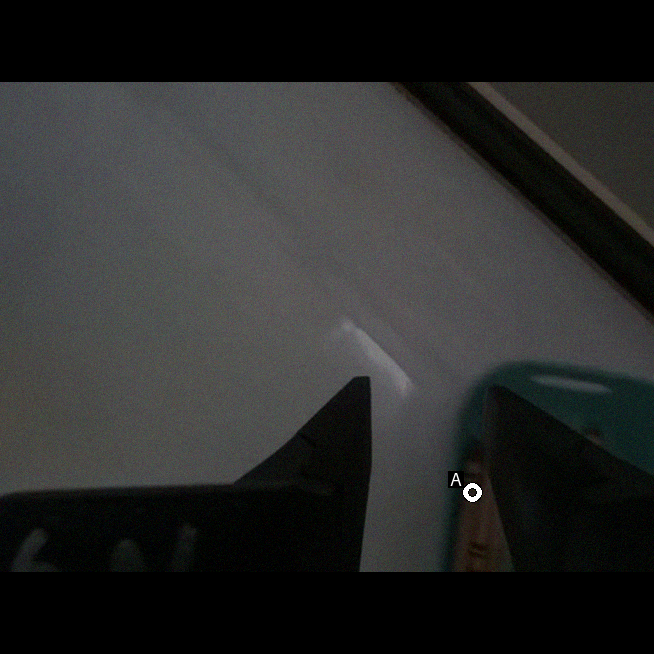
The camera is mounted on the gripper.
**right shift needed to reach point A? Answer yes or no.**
yes

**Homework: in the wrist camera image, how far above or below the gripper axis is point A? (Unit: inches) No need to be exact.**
down 4 inches

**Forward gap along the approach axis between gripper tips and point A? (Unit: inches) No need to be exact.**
about 3 inches

